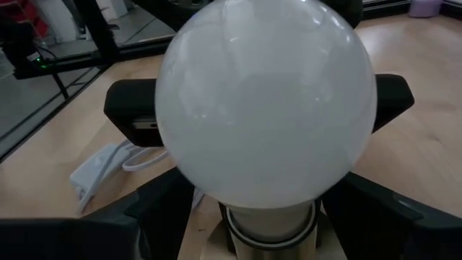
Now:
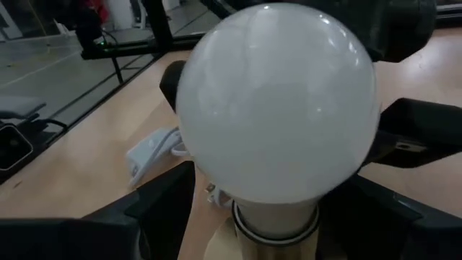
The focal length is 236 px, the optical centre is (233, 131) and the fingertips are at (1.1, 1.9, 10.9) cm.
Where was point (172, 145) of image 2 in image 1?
[122, 161]
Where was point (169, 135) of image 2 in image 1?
[117, 150]
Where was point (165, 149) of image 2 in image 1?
[114, 166]
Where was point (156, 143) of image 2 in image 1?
[103, 161]
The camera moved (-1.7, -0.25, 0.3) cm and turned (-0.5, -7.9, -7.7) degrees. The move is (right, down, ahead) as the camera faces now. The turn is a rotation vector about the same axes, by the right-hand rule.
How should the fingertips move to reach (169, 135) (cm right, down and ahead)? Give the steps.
In image 1: (117, 150)
Lens distortion: small, but the shift is too small to rely on once the turn is undone
Depth by eye: about 26.8 cm
Right of the camera = (x - centre x) * depth / focal length = (169 - 233) * 26.8 / 236 = -7.3 cm
Down from the camera = (y - centre y) * depth / focal length = (135 - 131) * 26.8 / 236 = 0.5 cm
From the fingertips = (right, down, depth) - fingertips = (-7.3, 0.5, 26.8) - (1.1, 1.9, 10.9) = (-8.4, -1.4, 15.9) cm
If I closed now, would that point be between the fingertips? no
